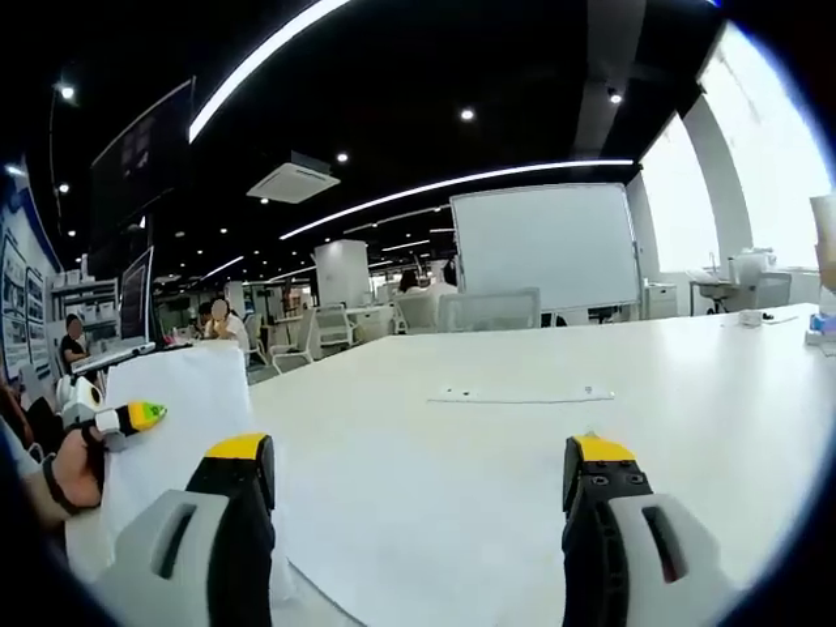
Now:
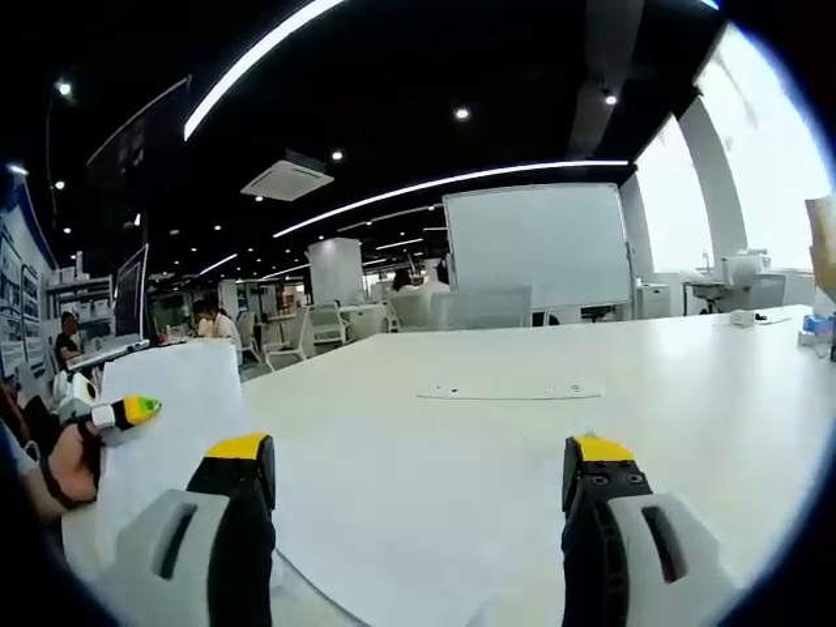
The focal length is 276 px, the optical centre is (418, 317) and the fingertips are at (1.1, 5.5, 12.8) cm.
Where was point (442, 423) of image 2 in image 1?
[452, 428]
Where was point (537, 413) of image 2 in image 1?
[547, 417]
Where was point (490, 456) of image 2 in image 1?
[501, 462]
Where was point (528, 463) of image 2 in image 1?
[540, 468]
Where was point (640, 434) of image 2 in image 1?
[648, 437]
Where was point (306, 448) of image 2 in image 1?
[312, 453]
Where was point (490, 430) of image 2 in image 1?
[501, 434]
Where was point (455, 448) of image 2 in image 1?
[465, 454]
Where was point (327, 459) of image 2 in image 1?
[335, 464]
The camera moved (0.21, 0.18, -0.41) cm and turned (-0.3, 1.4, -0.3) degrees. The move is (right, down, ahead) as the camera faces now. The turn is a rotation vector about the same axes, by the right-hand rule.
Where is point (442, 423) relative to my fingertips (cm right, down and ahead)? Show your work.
In image 1: (452, 428)
Lens distortion: small
Without the rotation = (452, 428) rotated by (0.3, -1.4, 0.3) degrees = (445, 426)
Disparity in x = 445 - 442 = 3 px, too small to triangulate
Depth by eye ~ 34.2 cm
Right of the camera ~ 3.1 cm
Down from the camera ~ 14.0 cm
Offset = (right, down, depth) - fingertips = (3.1, 14.0, 34.2) - (1.1, 5.5, 12.8) = (2.0, 8.5, 21.4) cm
Is that point where the fingertips would close? no
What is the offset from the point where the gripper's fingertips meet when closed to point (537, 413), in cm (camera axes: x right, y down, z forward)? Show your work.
In image 1: (547, 417)
Lens distortion: too large to triangulate
Depth by eye ~ 32.7 cm
Right of the camera ~ 15.8 cm
Down from the camera ~ 12.8 cm
Offset = (right, down, depth) - fingertips = (15.8, 12.8, 32.7) - (1.1, 5.5, 12.8) = (14.7, 7.3, 19.9) cm
Is that point where the fingertips would close? no
